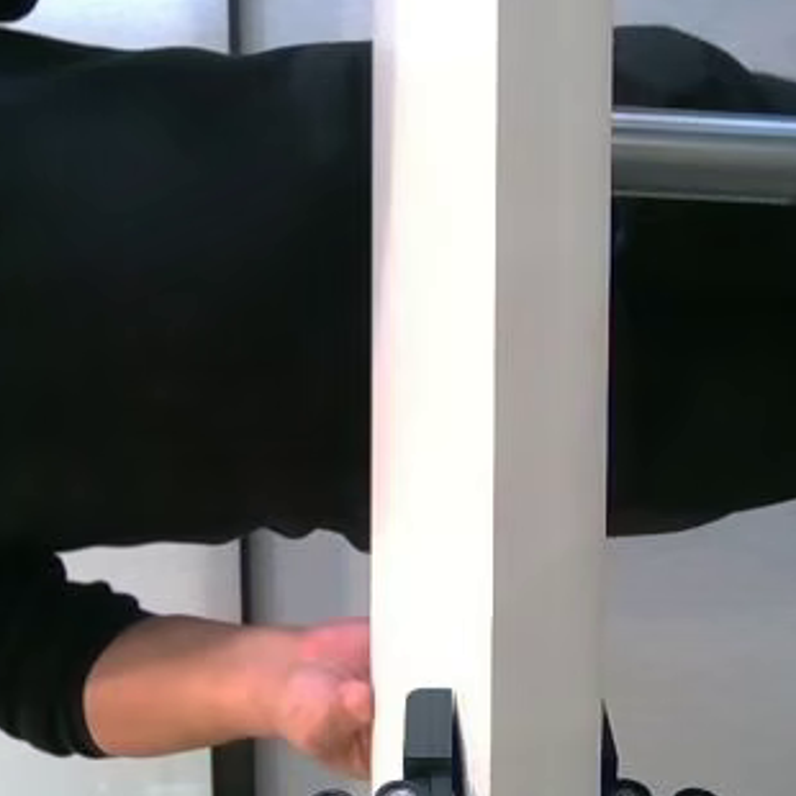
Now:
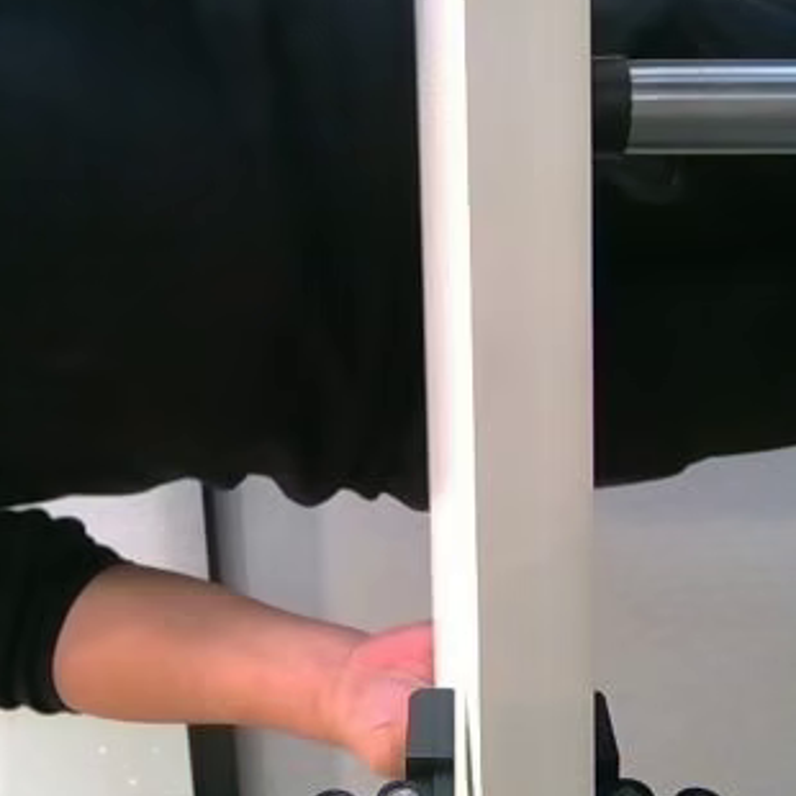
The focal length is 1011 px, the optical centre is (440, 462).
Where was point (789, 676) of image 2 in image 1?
[771, 676]
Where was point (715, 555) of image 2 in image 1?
[707, 558]
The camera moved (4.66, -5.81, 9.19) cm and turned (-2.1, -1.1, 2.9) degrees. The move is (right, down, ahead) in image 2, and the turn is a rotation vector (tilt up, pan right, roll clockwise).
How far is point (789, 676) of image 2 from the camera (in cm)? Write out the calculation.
In image 1: (771, 676)
Lens distortion: small
Without the rotation = (771, 676) rotated by (2.1, 1.1, -2.9) degrees = (800, 621)
Disparity in y = 621 - 676 = -55 px
Pixels from centre = 621 - 462 = 159 px
Depth = (focal length · move down - pixels from centre · move ahead) / disparity = (1011 · (-5.81) - 159 · 9.19) / (-55) = (-5873.91 - 1461.21) / (-55) = -7335.12 / (-55) = 133.4 cm
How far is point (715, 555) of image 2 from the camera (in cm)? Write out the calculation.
In image 1: (707, 558)
Lens distortion: small
Without the rotation = (707, 558) rotated by (2.1, 1.1, -2.9) degrees = (731, 507)
Disparity in y = 507 - 555 = -48 px
Pixels from centre = 507 - 462 = 45 px
Depth = (focal length · move down - pixels from centre · move ahead) / disparity = (1011 · (-5.81) - 45 · 9.19) / (-48) = (-5873.91 - 413.55) / (-48) = -6287.46 / (-48) = 131.0 cm
